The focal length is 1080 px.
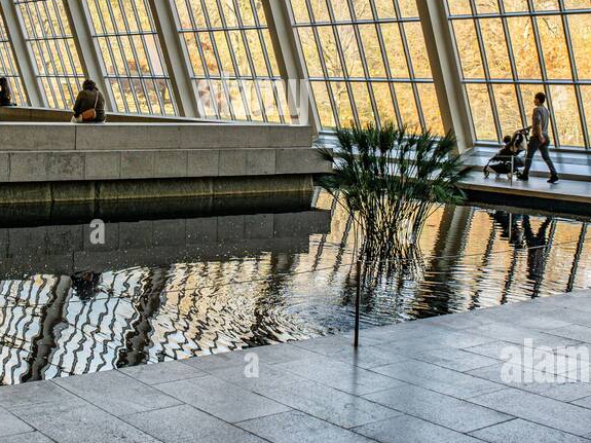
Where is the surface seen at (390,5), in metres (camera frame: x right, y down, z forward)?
(2.08, -4.75, 23.52)

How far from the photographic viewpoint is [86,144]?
15.6 metres

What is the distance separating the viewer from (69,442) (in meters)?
5.37

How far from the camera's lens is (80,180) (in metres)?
15.6

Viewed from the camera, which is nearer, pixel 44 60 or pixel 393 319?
pixel 393 319

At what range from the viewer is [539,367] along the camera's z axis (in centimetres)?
704

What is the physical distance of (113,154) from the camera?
15.8 m

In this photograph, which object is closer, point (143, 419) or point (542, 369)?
point (143, 419)

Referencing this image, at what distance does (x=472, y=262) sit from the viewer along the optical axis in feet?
39.5

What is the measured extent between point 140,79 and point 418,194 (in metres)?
19.2

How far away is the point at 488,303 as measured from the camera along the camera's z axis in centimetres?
972

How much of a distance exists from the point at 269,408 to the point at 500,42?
17.4 m

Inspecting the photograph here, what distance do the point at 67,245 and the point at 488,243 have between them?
17.0 feet

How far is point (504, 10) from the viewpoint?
21863 mm

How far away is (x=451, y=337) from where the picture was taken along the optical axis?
7873 millimetres

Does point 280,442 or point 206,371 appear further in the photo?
point 206,371

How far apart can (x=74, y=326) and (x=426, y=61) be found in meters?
16.5

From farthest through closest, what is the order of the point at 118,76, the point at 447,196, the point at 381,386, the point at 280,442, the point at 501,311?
the point at 118,76, the point at 447,196, the point at 501,311, the point at 381,386, the point at 280,442

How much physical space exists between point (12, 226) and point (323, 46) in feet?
42.2

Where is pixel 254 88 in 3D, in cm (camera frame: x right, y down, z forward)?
(-104, -334, 2697)

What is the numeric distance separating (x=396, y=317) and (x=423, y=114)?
51.4 feet

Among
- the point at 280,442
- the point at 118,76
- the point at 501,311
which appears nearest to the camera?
the point at 280,442

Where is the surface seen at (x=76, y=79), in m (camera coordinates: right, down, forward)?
(-6.75, -4.36, 32.75)
